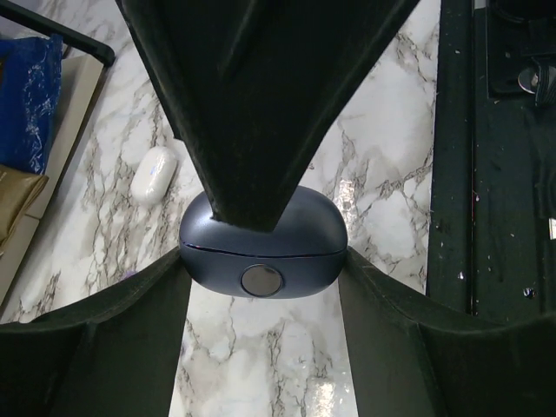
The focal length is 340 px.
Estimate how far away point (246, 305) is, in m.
0.296
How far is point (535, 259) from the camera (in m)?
0.242
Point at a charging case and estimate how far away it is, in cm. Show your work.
Pixel: (294, 261)
Opposite edges: (181, 250), (346, 238)
Span in pixels = sqrt((346 - 181)^2 + (250 - 238)^2) = 165 px
Actual span ≈ 6.0 cm
Distance = focal length * actual span / span in pixels = 340 * 6.0 / 165 = 12.4 cm
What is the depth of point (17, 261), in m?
0.385
